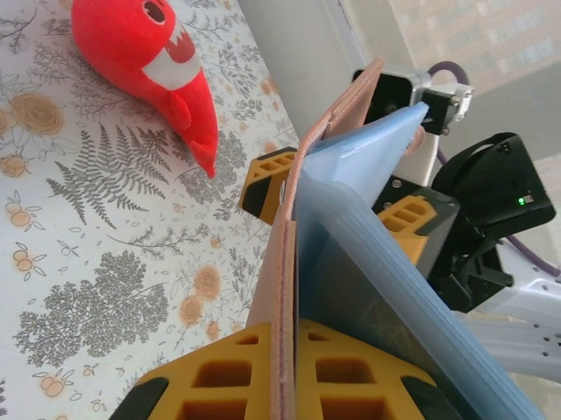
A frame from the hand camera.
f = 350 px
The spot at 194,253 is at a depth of 40.1 cm.
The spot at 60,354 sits 26.5 cm from the camera.
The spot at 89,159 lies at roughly 33.0 cm from the camera.
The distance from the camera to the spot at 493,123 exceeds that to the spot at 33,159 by 35.1 cm.
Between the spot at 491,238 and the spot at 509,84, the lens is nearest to the spot at 491,238.
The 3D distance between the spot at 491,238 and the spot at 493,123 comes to 47.9 cm.
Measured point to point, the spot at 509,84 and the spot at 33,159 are 72.1 cm apart.
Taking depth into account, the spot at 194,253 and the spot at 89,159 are 14.8 cm apart.
